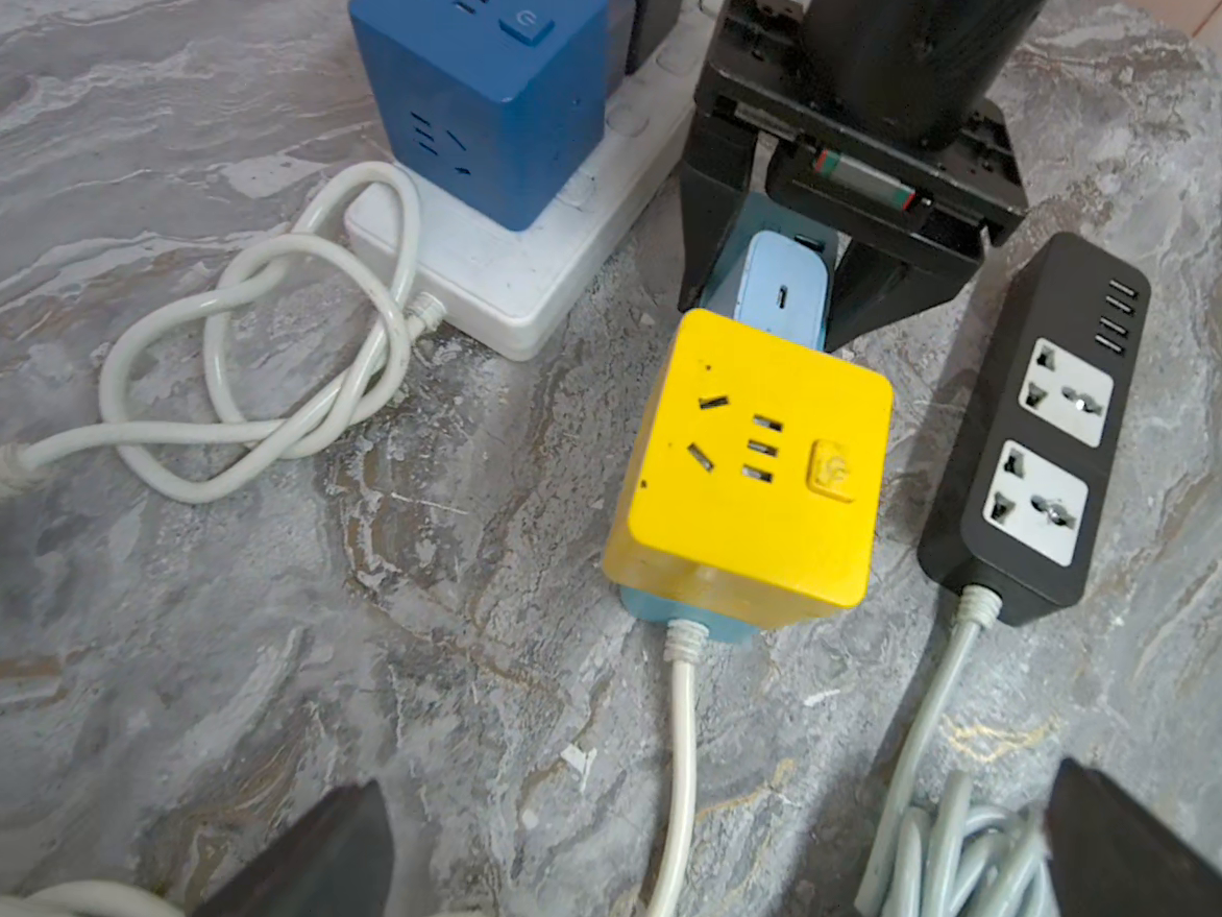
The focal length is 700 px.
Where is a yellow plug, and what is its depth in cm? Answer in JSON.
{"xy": [751, 489], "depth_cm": 17.0}
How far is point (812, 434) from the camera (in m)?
0.179
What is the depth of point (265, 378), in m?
0.250
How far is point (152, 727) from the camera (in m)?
0.202
